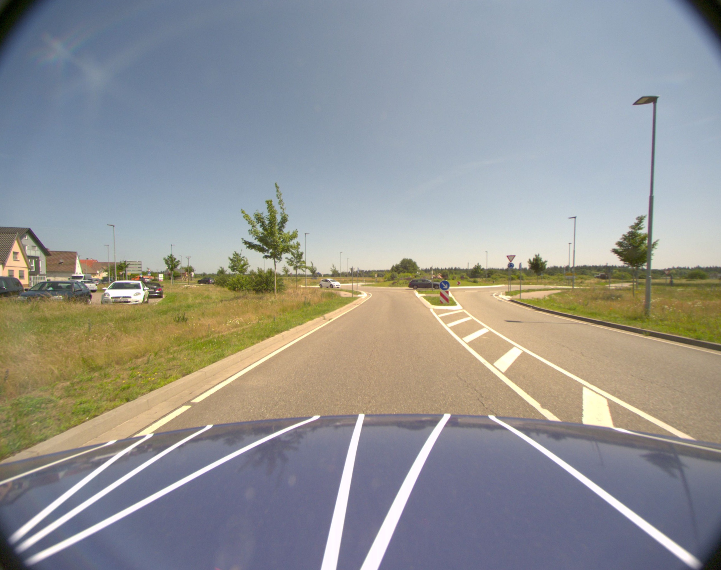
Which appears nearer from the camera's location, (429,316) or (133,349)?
(133,349)

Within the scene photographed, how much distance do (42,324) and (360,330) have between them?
10.4 m

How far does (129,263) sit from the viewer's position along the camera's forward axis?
2170 inches

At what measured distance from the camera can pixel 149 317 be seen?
32.9 feet

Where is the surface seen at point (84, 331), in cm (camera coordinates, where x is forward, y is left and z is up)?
(665, 728, -115)

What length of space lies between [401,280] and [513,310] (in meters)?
28.0

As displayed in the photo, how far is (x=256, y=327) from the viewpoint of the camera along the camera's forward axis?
880 cm

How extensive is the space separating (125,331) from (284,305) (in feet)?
21.7

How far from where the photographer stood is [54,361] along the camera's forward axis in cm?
444

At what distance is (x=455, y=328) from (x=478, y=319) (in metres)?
3.07

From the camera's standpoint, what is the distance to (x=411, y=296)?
2410cm

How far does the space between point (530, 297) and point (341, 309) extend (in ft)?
60.4

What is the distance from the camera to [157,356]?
537cm

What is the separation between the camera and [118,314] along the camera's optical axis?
10.5 metres

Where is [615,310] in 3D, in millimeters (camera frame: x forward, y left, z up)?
(12626, -12641, -1109)

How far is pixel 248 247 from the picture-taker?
613 inches

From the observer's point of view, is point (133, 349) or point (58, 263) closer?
point (133, 349)

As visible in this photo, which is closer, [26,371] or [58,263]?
[26,371]

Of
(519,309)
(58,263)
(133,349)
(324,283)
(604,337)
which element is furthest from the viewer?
(58,263)

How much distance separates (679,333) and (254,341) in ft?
42.0

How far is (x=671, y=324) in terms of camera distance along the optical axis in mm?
8740

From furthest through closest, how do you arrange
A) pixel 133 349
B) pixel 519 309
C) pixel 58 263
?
pixel 58 263 > pixel 519 309 > pixel 133 349

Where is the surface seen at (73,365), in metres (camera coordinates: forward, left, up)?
(4.38, 4.99, -1.35)
